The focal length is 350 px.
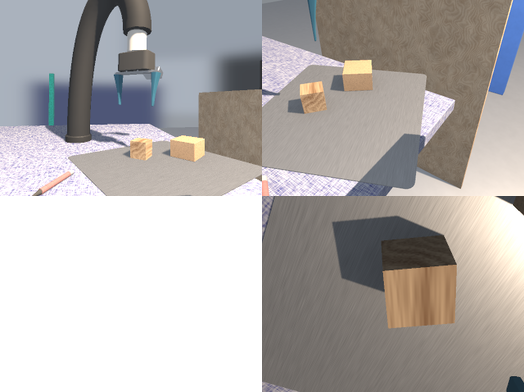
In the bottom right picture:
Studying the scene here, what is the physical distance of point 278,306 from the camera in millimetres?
259

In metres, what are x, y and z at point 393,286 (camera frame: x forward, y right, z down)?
(0.204, 0.000, -0.004)

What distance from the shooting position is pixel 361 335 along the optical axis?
0.912 ft

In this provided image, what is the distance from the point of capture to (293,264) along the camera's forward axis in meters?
0.240

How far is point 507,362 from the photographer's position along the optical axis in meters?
0.302

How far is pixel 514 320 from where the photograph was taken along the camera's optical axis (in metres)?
0.277

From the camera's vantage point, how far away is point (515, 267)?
0.251 m

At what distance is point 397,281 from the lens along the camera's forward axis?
0.203 m

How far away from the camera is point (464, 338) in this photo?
0.933ft

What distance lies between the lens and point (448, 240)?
0.236 meters
